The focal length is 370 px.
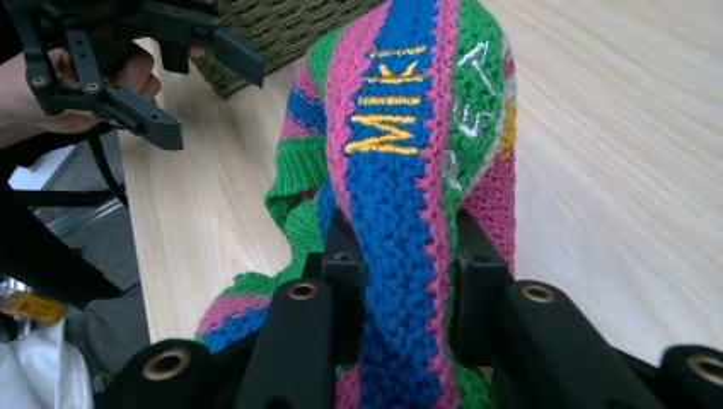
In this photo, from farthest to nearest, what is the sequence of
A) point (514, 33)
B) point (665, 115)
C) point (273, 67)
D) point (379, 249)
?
point (273, 67), point (514, 33), point (665, 115), point (379, 249)

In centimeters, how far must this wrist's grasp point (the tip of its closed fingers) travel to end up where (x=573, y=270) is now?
13.2

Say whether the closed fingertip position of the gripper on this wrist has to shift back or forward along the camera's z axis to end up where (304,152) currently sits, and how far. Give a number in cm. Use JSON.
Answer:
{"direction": "forward", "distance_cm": 3.5}

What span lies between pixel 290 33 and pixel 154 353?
31.5 cm

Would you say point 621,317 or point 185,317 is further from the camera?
point 185,317

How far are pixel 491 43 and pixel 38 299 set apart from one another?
1389mm

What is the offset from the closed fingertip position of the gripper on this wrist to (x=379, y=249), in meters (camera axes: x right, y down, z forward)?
(-0.005, 0.003, -0.038)

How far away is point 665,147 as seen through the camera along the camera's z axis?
211mm

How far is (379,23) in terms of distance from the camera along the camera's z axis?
86 millimetres

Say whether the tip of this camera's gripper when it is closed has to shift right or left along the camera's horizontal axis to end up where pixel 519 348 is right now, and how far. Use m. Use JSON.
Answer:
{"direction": "right", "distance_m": 0.017}

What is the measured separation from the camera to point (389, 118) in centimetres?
7.7

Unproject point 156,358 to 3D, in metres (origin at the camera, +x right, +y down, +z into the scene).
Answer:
(-0.032, 0.024, 0.057)

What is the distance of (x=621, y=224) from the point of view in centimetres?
19.7

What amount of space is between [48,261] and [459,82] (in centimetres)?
55.1

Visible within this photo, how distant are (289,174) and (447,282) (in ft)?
0.329

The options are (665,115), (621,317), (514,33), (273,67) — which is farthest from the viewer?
(273,67)

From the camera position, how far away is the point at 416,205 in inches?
2.89

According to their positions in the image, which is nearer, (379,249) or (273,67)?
(379,249)

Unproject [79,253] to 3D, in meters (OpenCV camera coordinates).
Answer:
(-0.929, 0.161, 1.214)

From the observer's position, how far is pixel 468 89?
0.260 feet

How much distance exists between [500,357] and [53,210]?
1.734m

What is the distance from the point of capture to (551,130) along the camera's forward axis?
23.6 cm

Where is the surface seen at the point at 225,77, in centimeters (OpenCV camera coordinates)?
(-11.9, -11.2, 32.6)

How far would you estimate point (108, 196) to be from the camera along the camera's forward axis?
4.188ft

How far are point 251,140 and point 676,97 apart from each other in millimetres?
294

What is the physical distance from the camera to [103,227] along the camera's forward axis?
1.252 m

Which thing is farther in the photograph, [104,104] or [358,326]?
[104,104]
